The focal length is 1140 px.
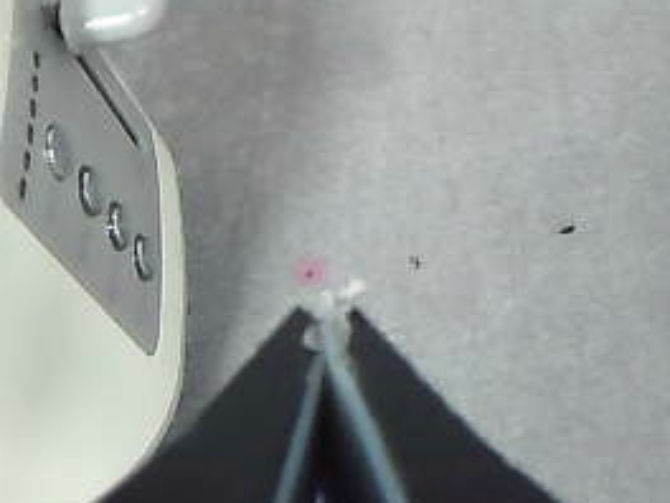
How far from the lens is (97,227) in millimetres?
310

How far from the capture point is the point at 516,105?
408 millimetres

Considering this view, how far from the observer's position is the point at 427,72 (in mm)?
423

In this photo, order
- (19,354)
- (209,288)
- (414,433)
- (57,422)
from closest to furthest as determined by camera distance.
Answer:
(414,433), (19,354), (57,422), (209,288)

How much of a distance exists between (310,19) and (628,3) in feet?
0.400

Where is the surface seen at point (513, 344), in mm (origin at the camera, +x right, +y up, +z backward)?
(57, -29, -372)

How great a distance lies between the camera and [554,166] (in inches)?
15.56

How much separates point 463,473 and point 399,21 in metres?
0.357

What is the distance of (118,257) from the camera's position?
0.323 metres

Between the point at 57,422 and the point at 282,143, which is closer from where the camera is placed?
the point at 57,422

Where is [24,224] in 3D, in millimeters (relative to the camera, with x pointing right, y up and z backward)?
(-72, 6, -267)

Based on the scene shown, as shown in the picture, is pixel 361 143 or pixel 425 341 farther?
pixel 361 143

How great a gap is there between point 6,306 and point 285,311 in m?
0.138

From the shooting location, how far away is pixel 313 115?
1.392 ft

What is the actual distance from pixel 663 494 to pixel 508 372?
0.057 meters

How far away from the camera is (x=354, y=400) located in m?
0.107

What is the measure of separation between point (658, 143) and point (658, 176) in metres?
0.013

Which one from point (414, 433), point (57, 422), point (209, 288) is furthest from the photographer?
point (209, 288)

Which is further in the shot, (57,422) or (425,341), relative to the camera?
(425,341)

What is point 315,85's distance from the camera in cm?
43.0

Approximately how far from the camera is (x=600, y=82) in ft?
1.329

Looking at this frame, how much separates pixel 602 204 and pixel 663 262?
2.8 centimetres

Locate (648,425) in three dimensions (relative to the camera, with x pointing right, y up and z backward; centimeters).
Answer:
(9.4, -5.2, -35.3)
